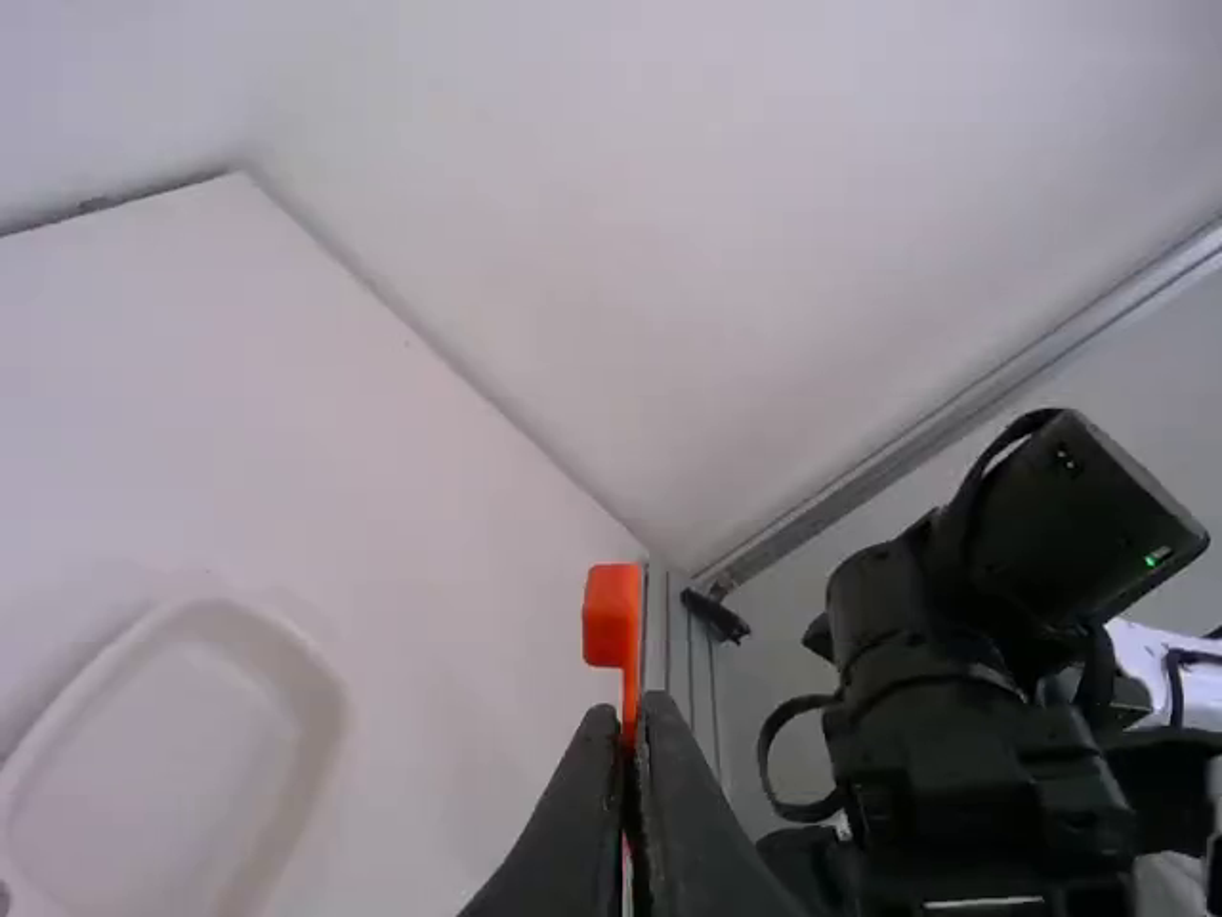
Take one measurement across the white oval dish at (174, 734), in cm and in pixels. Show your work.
Real size ≈ 14.9 cm
Opposite edges: (50, 707), (297, 836)
Size in the image = √((297 − 50)² + (836 − 707)²) = 279 px
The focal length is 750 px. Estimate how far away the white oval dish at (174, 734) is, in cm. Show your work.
Depth = focal length × real size ÷ size in the image = 750 × 14.9 ÷ 279 = 40.1 cm
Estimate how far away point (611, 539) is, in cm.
100.2
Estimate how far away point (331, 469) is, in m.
0.66
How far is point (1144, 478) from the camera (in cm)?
23.1
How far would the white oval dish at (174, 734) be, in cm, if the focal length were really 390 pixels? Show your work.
Depth = focal length × real size ÷ size in the image = 390 × 14.9 ÷ 279 = 20.8 cm
